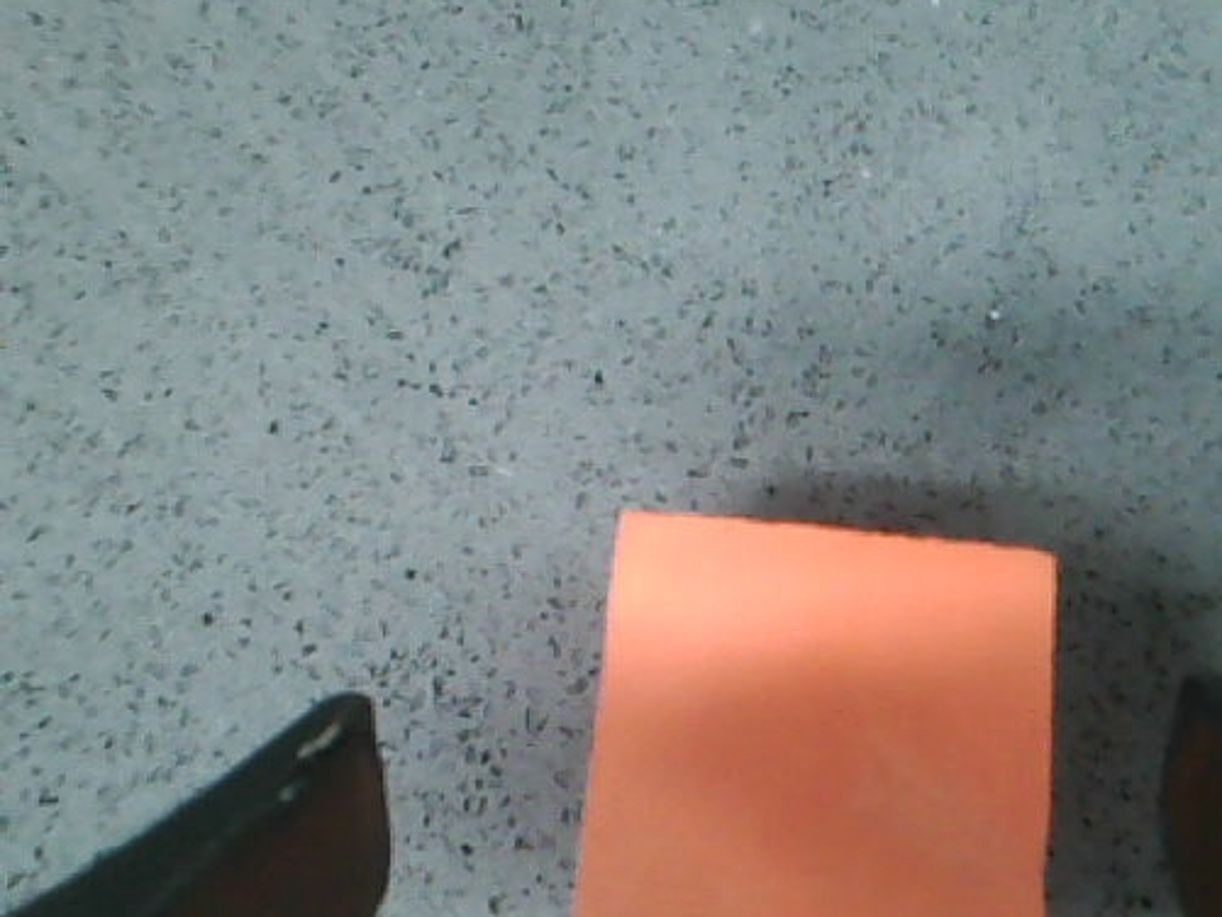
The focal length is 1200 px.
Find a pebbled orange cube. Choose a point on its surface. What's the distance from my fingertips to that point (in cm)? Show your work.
Where the fingertips would meet: pixel (803, 776), depth ≈ 11.7 cm
Pebbled orange cube: pixel (820, 791), depth ≈ 15.3 cm
Ahead = object depth - fingertip depth = 15.3 - 11.7 = 3.6 cm
Right of the fingertips ≈ 0.3 cm
Down from the fingertips ≈ 1.2 cm
Total distance = √(ahead² + right² + down²) = √(3.6² + 0.3² + 1.2²) = 3.8 cm
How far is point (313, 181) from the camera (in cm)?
24.2
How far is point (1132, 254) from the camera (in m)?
0.246
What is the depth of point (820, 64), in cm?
25.6
